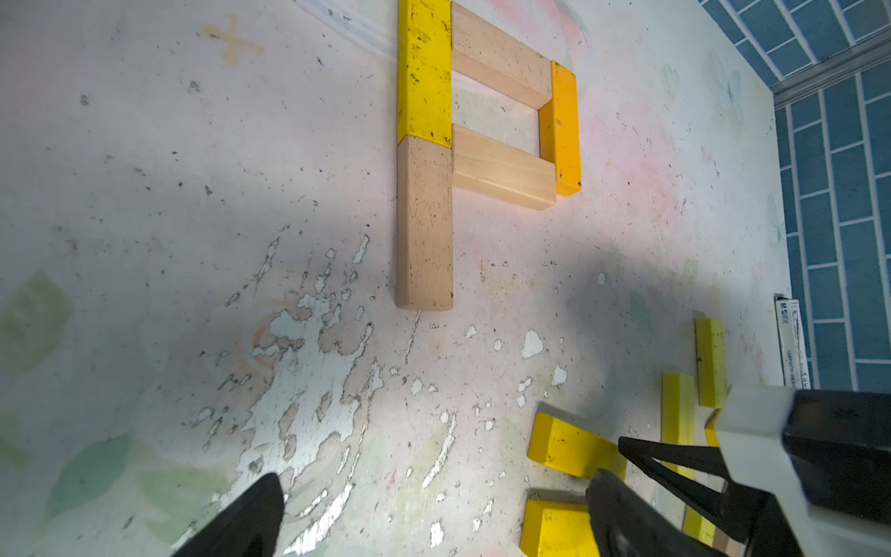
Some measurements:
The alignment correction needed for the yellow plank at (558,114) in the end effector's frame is 93 mm to the right and 97 mm up.
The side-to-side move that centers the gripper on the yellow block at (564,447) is 86 mm to the right.
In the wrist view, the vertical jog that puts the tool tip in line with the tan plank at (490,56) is 128 mm up.
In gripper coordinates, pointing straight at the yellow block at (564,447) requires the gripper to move down.
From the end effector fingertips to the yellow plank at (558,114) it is 246 mm.
